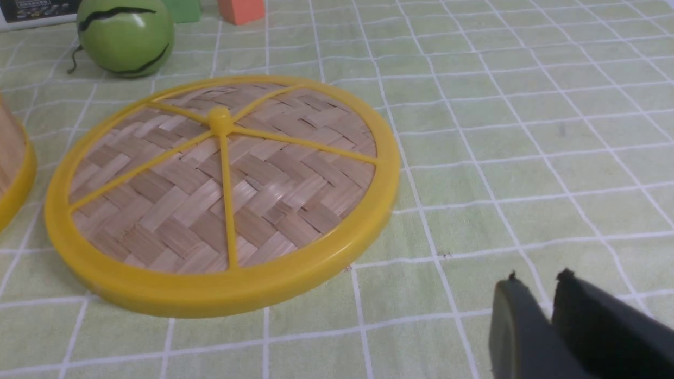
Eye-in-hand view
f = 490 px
(1) How far does the spot at pixel x=134, y=58 lie from the point of view of this shot? Report lengths in centimeters.
Solution: 42.1 centimeters.
(2) what is distance of the spot at pixel x=25, y=59 to the camera
Report lengths in centimeters.
Solution: 47.6 centimeters.
(3) the depth at the spot at pixel x=100, y=346? Report lengths in centimeters.
Solution: 25.0 centimeters.
(4) distance from camera to the spot at pixel x=402, y=314? Report lengths in centimeters.
Solution: 26.0 centimeters.
(5) Determine whether the spot at pixel x=422, y=226 or the spot at pixel x=429, y=88 is closer to the camera.
Solution: The spot at pixel x=422, y=226.
(6) need distance the spot at pixel x=402, y=314 to the spot at pixel x=612, y=116
Report lengths in centimeters.
Solution: 25.2 centimeters.
